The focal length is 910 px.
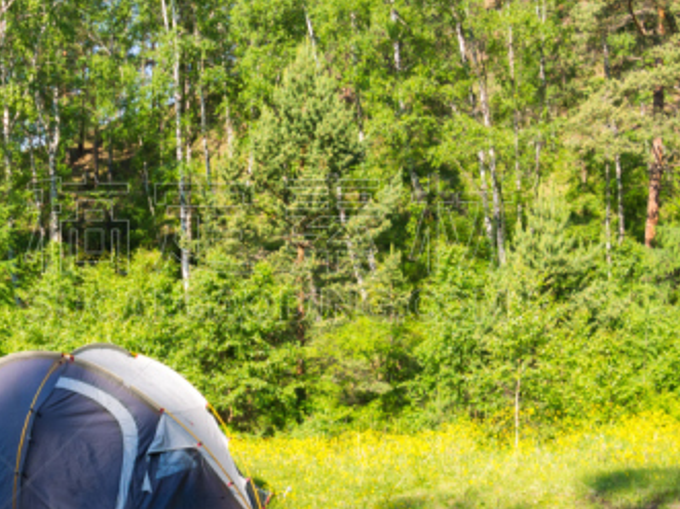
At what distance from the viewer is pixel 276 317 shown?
2399cm

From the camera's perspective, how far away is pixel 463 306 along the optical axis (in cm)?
2366

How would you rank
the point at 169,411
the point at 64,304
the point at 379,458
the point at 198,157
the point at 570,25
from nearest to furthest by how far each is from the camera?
the point at 169,411, the point at 379,458, the point at 64,304, the point at 570,25, the point at 198,157

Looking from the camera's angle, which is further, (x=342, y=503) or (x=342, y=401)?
(x=342, y=401)

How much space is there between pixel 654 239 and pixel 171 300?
16.9m

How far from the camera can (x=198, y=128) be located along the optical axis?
3825 cm

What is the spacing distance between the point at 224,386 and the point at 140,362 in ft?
38.7

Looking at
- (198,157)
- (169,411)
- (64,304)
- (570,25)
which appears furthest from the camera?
(198,157)

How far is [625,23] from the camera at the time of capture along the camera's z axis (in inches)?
1192

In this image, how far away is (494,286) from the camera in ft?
80.5

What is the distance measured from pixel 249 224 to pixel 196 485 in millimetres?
18911

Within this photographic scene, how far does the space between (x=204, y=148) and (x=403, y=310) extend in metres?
10.7

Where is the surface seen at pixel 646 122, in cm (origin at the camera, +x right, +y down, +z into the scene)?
(933, -407, 2887)

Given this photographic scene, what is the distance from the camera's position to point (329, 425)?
78.1 feet

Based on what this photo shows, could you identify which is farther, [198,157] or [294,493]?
[198,157]

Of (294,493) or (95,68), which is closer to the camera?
(294,493)

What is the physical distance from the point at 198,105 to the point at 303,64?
392 inches

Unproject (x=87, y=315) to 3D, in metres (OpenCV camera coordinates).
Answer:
(-6.64, 1.59, 23.43)

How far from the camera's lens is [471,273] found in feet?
86.1

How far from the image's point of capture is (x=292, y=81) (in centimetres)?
2865

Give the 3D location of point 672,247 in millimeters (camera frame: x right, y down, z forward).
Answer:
(10432, -228, 29762)

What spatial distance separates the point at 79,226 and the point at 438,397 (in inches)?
789

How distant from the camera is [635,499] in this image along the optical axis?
35.6 ft
